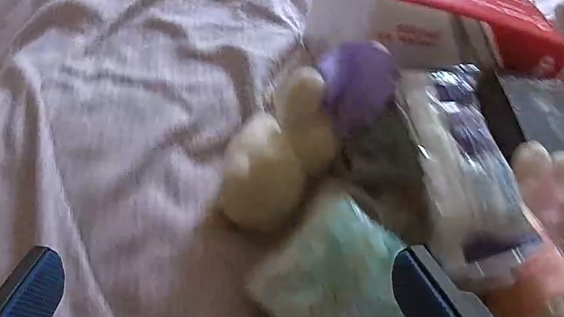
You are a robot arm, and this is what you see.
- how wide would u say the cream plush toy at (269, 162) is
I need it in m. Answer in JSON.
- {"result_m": 0.04}
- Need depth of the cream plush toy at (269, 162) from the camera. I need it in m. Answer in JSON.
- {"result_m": 0.16}
